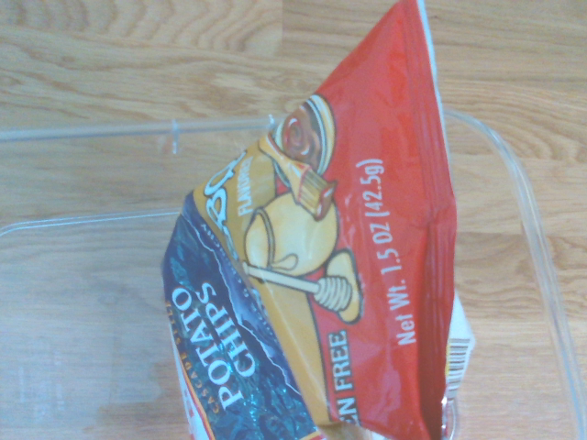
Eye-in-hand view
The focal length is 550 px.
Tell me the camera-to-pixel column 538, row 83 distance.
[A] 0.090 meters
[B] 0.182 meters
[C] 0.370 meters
[C] 0.370 meters
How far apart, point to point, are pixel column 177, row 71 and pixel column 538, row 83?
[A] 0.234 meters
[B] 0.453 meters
[A] 0.234 meters
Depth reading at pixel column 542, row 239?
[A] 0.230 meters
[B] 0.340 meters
[B] 0.340 meters
